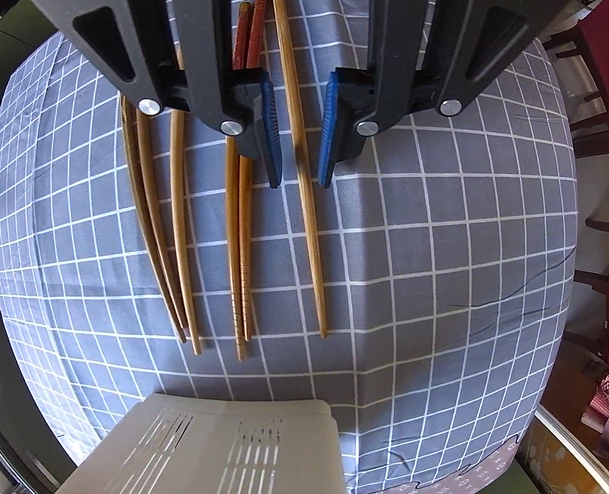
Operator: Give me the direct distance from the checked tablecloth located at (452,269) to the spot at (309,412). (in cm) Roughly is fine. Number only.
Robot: 12
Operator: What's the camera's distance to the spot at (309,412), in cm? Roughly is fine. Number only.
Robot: 13
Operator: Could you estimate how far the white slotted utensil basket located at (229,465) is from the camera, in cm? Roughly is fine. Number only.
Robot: 9
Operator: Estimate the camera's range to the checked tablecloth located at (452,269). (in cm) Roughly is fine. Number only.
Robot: 14
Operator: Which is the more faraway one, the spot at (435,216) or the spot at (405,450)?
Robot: spot at (405,450)
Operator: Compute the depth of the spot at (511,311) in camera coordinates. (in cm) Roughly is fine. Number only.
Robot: 14
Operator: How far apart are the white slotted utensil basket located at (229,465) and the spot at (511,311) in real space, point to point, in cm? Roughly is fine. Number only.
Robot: 19
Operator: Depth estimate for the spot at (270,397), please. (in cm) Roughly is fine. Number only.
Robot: 15
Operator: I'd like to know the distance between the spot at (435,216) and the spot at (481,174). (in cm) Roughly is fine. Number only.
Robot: 4
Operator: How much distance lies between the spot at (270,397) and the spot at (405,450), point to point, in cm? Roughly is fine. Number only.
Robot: 12
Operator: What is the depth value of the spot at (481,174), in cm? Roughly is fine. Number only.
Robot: 13
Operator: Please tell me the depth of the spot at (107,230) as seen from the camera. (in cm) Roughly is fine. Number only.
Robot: 14
